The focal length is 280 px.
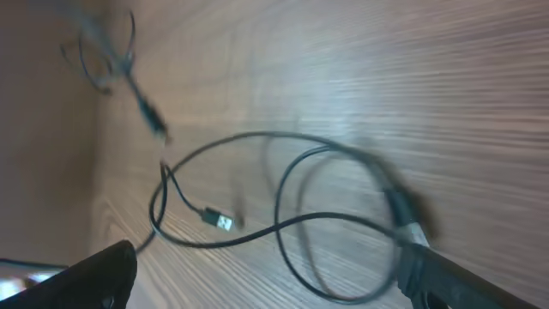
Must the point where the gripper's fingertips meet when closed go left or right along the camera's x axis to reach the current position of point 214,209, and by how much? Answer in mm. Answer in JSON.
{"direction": "left", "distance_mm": 62}

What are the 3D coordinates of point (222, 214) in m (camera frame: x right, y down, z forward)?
(-0.051, 0.063, 0.289)

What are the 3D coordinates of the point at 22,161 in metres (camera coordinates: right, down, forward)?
(-0.590, 0.019, 0.653)

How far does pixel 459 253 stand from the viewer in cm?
13.7

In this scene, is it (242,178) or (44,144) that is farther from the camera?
(44,144)

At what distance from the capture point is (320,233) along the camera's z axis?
19.9cm

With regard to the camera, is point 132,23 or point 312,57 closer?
point 312,57

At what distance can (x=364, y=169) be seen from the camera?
176mm

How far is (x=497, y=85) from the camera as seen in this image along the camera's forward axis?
0.129 metres

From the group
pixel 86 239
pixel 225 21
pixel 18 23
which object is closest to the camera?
pixel 225 21

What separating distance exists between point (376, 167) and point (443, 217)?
45 millimetres

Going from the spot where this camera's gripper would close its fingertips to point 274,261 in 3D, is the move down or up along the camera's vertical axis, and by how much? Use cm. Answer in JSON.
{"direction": "down", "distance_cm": 5.5}

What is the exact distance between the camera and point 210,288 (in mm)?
300

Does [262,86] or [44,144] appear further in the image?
[44,144]

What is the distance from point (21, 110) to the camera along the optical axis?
2.116ft

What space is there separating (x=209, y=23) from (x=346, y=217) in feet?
0.881

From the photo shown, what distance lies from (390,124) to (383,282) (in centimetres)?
9.4

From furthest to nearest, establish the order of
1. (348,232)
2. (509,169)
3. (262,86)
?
(262,86) → (348,232) → (509,169)

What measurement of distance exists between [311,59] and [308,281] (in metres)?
0.166

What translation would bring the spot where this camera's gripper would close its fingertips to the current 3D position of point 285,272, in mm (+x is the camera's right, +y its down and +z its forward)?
(11, 60, 127)

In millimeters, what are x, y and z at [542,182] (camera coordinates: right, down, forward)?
(115, 12, 117)

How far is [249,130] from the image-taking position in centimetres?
26.2

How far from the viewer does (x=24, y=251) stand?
0.670 metres

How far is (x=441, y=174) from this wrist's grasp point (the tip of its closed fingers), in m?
0.105

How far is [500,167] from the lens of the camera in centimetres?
12.7

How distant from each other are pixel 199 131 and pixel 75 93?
0.582 meters

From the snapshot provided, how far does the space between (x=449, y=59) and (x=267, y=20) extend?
160mm
